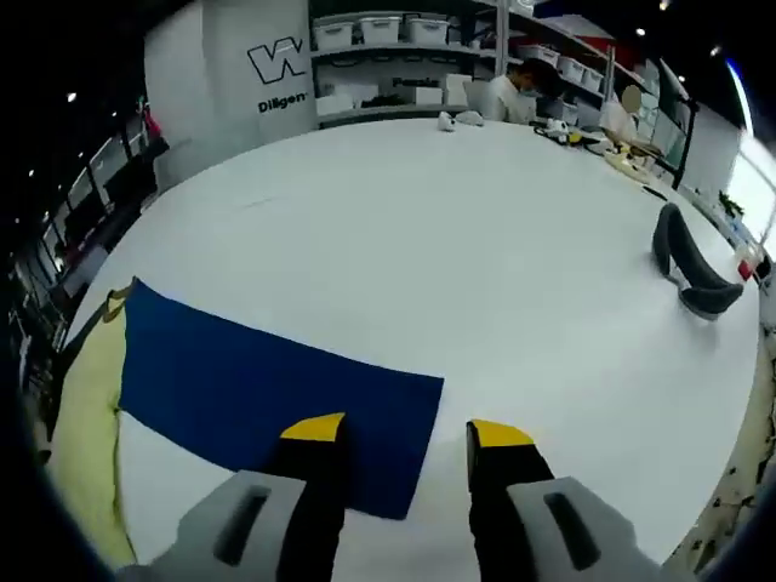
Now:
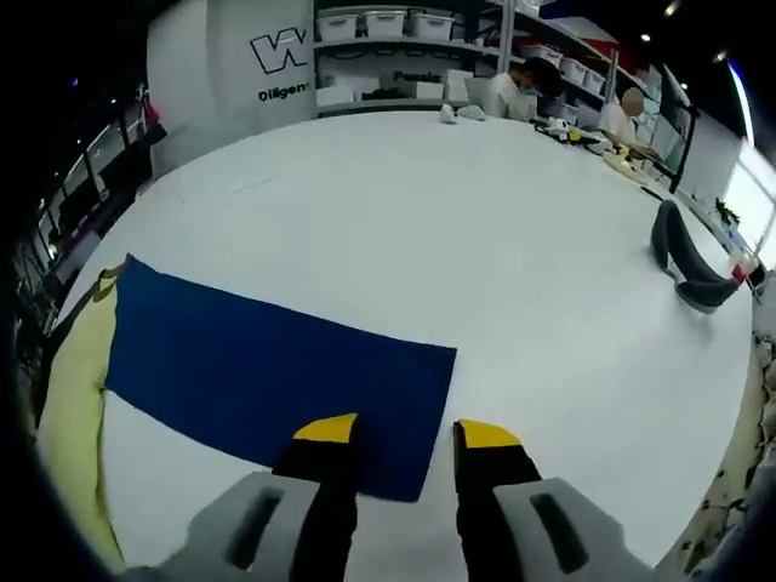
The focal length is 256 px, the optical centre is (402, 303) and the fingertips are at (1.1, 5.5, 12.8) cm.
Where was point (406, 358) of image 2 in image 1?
[396, 386]
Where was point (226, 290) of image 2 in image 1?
[229, 315]
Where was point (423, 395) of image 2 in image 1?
[411, 416]
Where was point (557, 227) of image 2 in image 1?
[555, 237]
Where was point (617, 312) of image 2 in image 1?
[618, 321]
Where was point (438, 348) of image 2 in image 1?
[426, 378]
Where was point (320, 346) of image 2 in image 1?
[316, 372]
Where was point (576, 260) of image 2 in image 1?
[574, 270]
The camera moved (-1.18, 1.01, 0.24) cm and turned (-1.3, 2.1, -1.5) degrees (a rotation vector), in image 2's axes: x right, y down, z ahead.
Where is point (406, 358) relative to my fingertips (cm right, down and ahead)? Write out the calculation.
In image 1: (396, 386)
Lens distortion: small
With the camera's turn undone = (396, 386) rotated by (1.3, -2.1, 1.5) degrees = (385, 379)
Parallax in x = 385 - 406 = -21 px
Pixels from centre = 385 - 402 = -17 px
Depth = (focal length × move right - pixels from centre × move ahead) / parallax = (256 × (-1.18) - (-17) × 0.24) / (-21) = (-302.08 - (-4.08)) / (-21) = -298 / (-21) = 14.2 cm
Right of the camera = (x - centre x) × depth / focal length = (406 - 402) × 14.2 / 256 = 0.2 cm
Down from the camera = (y - centre y) × depth / focal length = (358 - 303) × 14.2 / 256 = 3.1 cm
From the fingertips = (right, down, depth) - fingertips = (0.2, 3.1, 14.2) - (1.1, 5.5, 12.8) = (-0.9, -2.4, 1.4) cm
If I closed now, would that point be between the fingertips? no
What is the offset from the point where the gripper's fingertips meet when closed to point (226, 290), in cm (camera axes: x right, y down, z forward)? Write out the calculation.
In image 1: (229, 315)
Lens distortion: too large to triangulate
Estimated depth ≈ 18.0 cm
Right of the camera ≈ -15.0 cm
Down from the camera ≈ -1.1 cm
From the fingertips = (right, down, depth) - fingertips = (-15.0, -1.1, 18.0) - (1.1, 5.5, 12.8) = (-16.1, -6.6, 5.2) cm
If I closed now, would that point be between the fingertips? no
